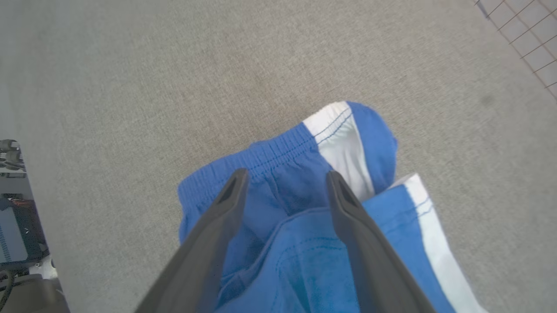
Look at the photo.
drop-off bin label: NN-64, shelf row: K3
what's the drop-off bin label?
The drop-off bin label is NN-64.
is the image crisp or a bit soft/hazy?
It's a bit soft and hazy, with low contrast.
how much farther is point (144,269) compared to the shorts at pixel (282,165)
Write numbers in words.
Three centimetres.
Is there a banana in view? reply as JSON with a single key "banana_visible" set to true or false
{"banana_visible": false}
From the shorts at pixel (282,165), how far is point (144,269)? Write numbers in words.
Thirteen centimetres.
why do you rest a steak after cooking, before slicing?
Resting lets the juices settle back through the meat so less runs out when you cut it.
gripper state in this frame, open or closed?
The gripper is open, with a clear gap between its two fingers.
